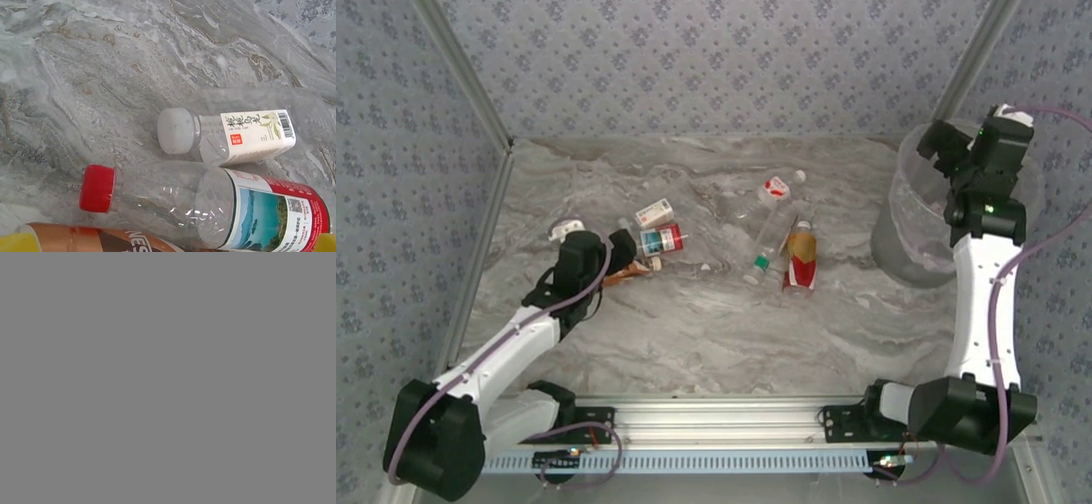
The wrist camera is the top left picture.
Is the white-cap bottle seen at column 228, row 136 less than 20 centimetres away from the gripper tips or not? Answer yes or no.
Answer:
Yes.
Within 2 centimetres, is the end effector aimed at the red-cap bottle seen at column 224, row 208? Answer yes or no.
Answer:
No.
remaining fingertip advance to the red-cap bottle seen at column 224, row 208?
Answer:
83 millimetres.
